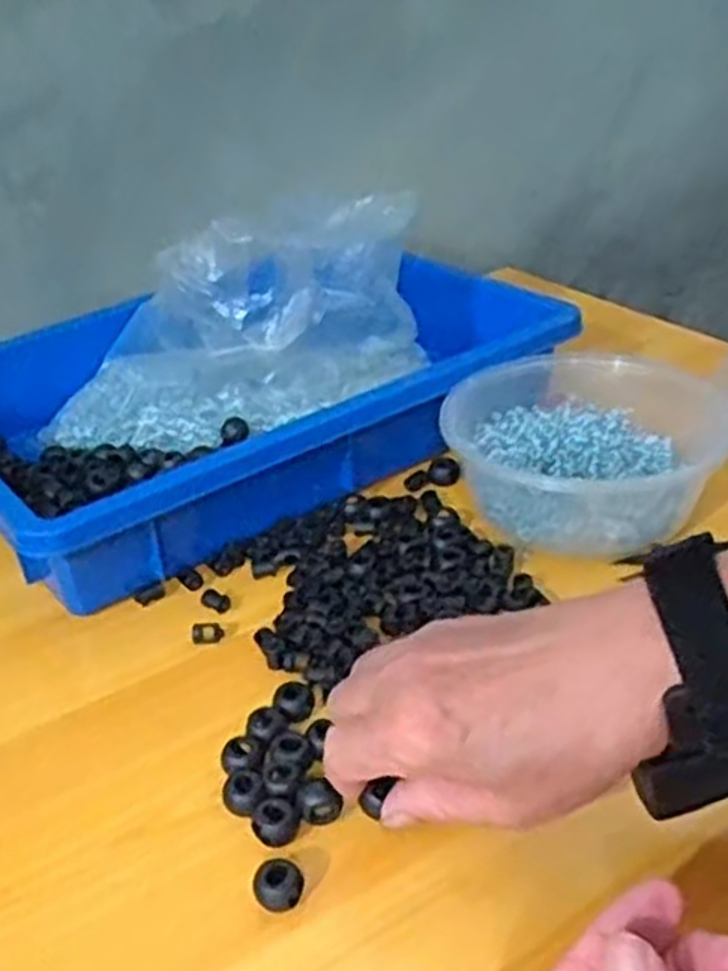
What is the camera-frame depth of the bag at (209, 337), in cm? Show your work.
Opposite edges: (40, 433), (425, 354)
Physical span across the view ≈ 23.8 cm
Span in the image = √((425 − 40)² + (433 − 354)²) = 393 px
Focal length ≈ 980 px
Depth = focal length × physical span / span in the image = 980 × 23.8 / 393 = 59.3 cm
